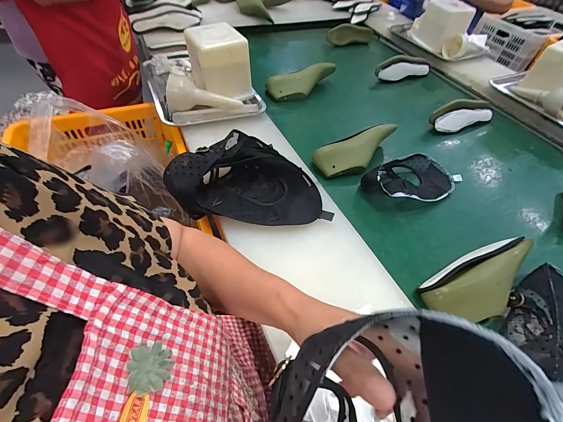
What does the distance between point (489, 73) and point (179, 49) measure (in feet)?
3.950

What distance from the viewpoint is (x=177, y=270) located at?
0.959ft

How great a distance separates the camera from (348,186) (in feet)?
2.401

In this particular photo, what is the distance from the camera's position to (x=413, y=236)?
642 millimetres

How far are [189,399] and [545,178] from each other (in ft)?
3.573

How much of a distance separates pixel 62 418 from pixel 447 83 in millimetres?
1452

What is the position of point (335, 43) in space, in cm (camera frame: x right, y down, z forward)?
(26.9, -83.7, 139.8)

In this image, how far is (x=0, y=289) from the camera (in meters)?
0.162

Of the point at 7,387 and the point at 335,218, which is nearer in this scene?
the point at 7,387

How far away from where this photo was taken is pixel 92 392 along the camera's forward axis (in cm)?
18.4

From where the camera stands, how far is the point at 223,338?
0.297 meters

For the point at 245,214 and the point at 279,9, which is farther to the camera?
the point at 279,9

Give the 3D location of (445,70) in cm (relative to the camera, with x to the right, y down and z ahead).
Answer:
(69.5, -59.6, 118.5)

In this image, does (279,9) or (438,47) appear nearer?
(438,47)

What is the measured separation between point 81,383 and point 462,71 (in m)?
1.477

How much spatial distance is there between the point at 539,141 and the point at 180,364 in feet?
4.050

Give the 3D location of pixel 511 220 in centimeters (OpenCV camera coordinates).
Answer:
(56.9, 2.3, 69.1)

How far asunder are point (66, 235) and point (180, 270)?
0.119 meters

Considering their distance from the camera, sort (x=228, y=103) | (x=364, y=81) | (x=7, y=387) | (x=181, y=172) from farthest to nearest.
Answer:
(x=364, y=81) → (x=228, y=103) → (x=181, y=172) → (x=7, y=387)

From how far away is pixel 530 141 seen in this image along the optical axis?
0.941m

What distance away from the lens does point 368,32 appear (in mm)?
1417

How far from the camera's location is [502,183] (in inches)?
31.17

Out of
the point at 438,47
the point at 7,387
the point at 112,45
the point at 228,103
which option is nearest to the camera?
the point at 7,387
